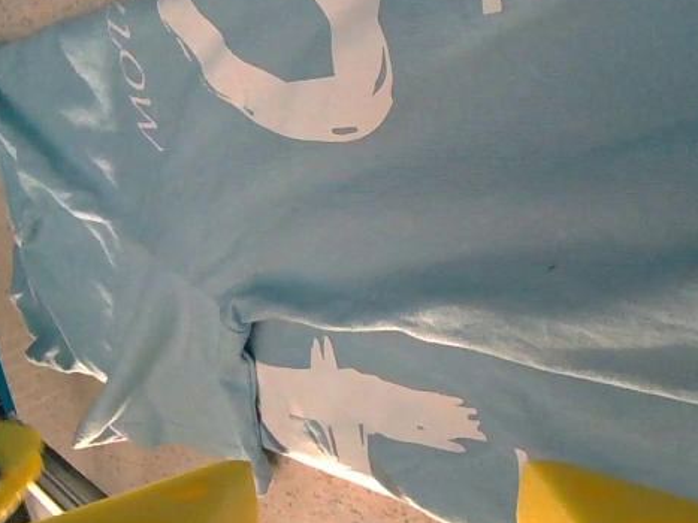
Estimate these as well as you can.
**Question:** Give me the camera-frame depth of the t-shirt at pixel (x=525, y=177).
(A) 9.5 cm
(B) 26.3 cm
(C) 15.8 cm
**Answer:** C

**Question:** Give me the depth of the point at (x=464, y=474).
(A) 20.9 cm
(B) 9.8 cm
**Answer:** A

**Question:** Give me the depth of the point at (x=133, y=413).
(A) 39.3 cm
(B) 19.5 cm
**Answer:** A

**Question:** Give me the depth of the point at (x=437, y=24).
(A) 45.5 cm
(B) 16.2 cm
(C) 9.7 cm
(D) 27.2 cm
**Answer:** B

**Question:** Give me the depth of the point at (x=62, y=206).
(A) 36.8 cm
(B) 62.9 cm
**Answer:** A

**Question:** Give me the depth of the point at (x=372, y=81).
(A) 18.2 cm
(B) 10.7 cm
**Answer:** A

